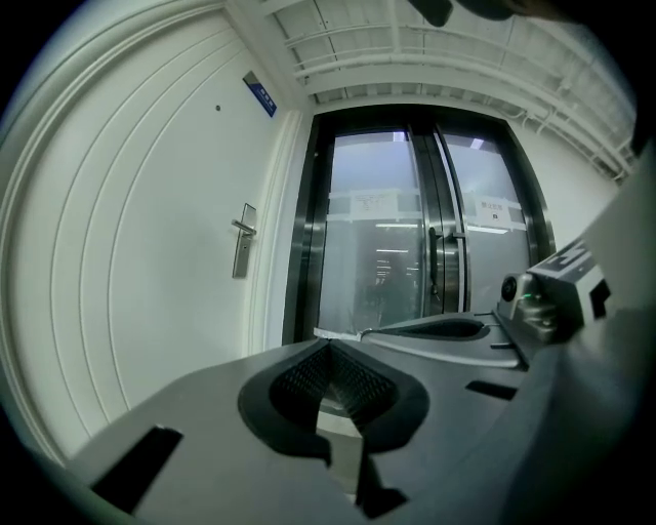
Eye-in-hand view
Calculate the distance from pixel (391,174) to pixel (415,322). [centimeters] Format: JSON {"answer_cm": 113.5}
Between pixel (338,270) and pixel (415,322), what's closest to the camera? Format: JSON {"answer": "pixel (415,322)"}
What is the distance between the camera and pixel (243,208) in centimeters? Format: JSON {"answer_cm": 59.7}
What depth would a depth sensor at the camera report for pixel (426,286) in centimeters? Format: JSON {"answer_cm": 72.4}
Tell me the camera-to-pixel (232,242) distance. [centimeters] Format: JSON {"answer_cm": 55.9}
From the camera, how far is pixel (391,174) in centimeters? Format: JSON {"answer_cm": 95.0}
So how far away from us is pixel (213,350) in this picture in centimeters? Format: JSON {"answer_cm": 45.5}
